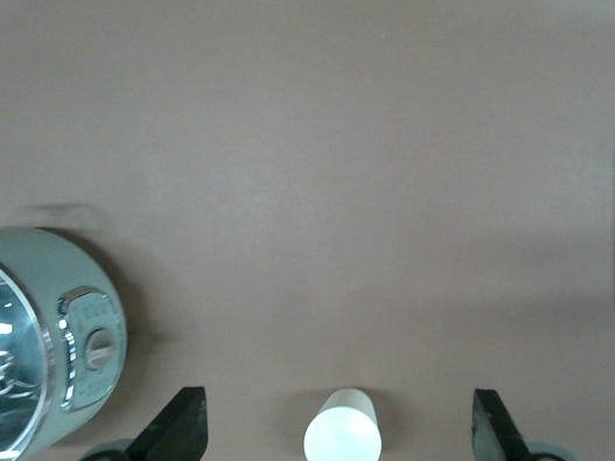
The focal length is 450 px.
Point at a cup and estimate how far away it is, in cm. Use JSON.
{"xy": [343, 435], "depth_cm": 44.3}
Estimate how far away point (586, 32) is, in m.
0.503
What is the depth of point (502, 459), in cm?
11.6
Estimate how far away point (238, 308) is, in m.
0.531
